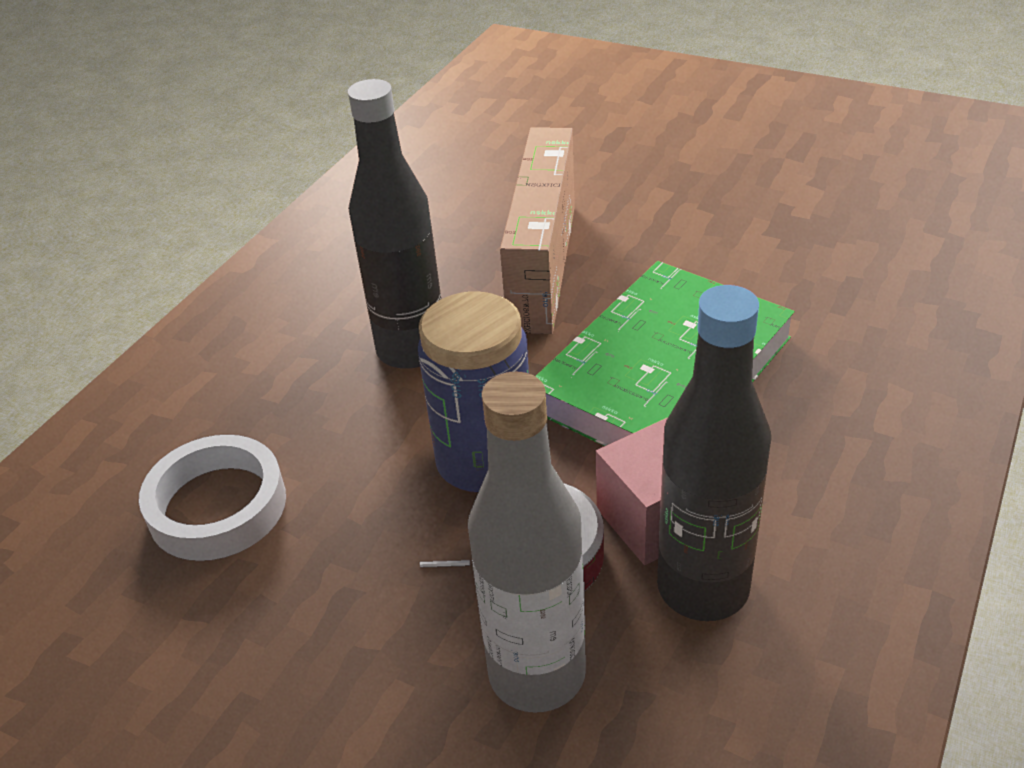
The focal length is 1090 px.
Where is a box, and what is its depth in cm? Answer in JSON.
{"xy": [539, 228], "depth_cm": 87.0}
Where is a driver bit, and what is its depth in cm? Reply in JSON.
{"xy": [445, 563], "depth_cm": 73.0}
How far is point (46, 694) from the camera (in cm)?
67.7
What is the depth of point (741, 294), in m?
0.558
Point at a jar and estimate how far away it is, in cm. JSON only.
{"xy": [459, 375], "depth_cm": 70.0}
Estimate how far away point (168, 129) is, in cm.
273.4
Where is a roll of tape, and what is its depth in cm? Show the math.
Pixel: (223, 531)
Edge pixels: (145, 520), (280, 475)
Apparent span = √((280 − 145)² + (520 − 475)²) = 142 px
Real span ≈ 9.6 cm
Distance from the camera = focal length × real span / apparent span = 1090 × 9.6 / 142 = 73.7 cm
